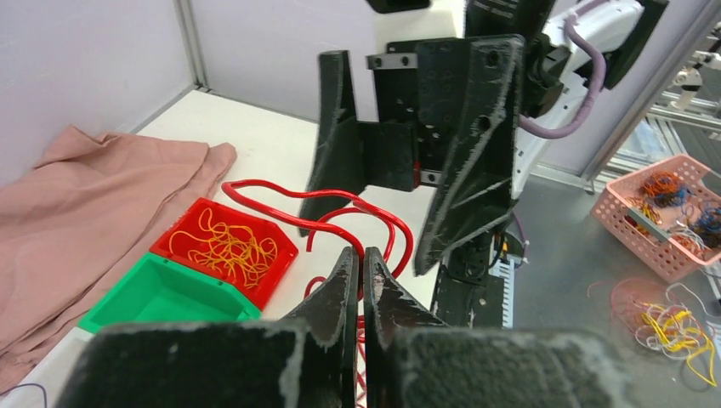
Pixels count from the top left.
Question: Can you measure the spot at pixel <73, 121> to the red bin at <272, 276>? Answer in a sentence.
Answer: I'd say 50.9 cm.

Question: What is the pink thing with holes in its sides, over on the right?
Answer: It is a plastic basket with coils of coloured wire in it.

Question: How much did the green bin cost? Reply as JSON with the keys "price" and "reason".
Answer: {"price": null, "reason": "The photo doesn't show what the green bin cost, so I can't tell."}

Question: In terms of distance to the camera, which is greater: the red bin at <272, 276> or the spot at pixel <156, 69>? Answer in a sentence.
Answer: The spot at pixel <156, 69> is the more distant one.

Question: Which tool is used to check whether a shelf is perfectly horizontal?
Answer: A spirit level

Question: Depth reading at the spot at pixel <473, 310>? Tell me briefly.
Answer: 59.9 cm from the camera.

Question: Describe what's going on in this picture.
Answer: A dark gripper in the foreground is pinching a looped red cord above a white table, with another robot arm's black gripper close by. On the table are a red bin, a green bin and a pinkish cloth. More wires lie on the grey floor to the right.

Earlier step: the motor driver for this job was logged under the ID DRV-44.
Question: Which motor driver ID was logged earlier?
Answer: DRV-44

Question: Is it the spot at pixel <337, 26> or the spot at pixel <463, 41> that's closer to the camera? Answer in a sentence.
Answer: That's the spot at pixel <463, 41>.

